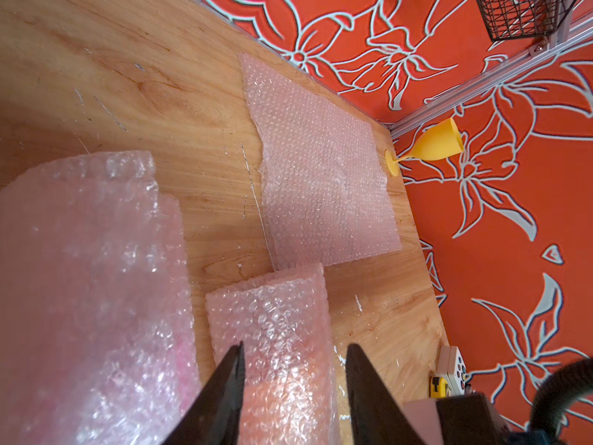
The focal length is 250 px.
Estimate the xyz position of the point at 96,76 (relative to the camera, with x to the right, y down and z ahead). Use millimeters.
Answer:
(-178, -122, 216)

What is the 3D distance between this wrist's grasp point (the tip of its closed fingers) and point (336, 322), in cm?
28.4

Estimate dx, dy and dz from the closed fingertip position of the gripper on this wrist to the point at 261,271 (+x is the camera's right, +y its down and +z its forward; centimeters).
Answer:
(-4.0, 0.4, 19.4)

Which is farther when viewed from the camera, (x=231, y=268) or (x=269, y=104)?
(x=269, y=104)

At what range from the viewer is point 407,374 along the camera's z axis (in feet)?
1.51

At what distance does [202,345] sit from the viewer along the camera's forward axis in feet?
0.73

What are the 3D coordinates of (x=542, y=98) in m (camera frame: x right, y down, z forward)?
(0.590, -0.280, 0.597)

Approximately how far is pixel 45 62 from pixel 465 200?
0.86 meters

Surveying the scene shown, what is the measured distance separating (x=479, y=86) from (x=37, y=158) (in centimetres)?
91.0

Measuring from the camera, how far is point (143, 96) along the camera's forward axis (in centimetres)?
24.1

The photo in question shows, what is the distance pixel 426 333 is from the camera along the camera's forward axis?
0.57 meters

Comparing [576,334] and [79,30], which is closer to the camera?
[79,30]

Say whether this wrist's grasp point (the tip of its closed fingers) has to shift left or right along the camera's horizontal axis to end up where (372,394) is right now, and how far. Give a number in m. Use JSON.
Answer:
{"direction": "right", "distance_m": 0.022}

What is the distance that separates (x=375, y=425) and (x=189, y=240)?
21.6 cm

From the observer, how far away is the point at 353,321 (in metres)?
0.39

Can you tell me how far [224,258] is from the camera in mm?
260

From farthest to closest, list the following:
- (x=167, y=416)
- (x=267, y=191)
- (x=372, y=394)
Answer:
(x=267, y=191) > (x=167, y=416) > (x=372, y=394)

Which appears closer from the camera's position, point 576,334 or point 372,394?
point 372,394

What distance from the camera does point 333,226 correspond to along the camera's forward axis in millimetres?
418

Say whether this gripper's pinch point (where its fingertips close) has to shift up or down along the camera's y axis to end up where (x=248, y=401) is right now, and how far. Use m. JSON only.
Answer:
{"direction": "down", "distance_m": 0.039}

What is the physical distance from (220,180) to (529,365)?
0.82 metres

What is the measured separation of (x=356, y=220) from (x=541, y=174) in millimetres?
501

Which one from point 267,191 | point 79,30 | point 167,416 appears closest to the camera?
point 167,416

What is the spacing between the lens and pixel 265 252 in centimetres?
30.2

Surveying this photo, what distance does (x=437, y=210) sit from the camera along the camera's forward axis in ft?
2.51

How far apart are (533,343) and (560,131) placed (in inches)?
18.66

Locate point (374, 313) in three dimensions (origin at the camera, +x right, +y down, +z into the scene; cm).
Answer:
(13.4, 14.7, 43.8)
